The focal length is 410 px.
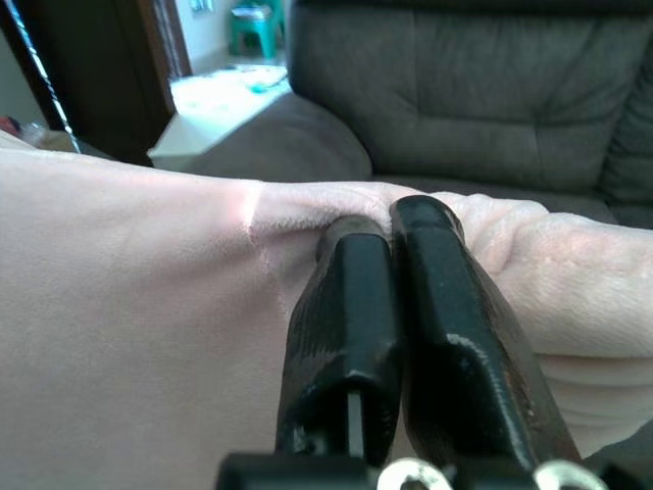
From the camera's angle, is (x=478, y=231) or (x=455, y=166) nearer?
(x=478, y=231)

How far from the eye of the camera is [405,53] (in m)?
0.823

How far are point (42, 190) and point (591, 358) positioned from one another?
135mm

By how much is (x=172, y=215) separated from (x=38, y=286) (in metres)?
0.041

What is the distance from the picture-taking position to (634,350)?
0.074 m

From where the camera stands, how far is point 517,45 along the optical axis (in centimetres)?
78.6

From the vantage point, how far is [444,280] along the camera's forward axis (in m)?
0.062

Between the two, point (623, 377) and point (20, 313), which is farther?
point (20, 313)

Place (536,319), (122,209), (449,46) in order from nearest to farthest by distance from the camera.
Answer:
1. (536,319)
2. (122,209)
3. (449,46)

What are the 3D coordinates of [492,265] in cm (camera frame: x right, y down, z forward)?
(3.7, 0.6, 9.3)

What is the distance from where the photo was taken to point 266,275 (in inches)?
3.78

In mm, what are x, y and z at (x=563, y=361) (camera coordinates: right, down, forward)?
(49, 25, 85)

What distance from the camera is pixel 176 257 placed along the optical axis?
9.7cm

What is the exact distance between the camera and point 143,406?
11.4 centimetres

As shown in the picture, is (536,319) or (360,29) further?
(360,29)

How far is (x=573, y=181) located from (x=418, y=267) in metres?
0.920

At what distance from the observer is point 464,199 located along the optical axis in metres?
0.109

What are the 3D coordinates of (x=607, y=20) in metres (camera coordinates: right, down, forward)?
(0.516, -0.401, 0.764)

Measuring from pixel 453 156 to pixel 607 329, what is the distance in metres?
0.830

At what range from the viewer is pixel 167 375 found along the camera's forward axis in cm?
10.8

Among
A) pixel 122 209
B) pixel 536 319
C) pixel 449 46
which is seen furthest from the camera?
pixel 449 46

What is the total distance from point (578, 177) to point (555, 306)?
897mm

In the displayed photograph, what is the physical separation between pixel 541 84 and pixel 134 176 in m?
0.873
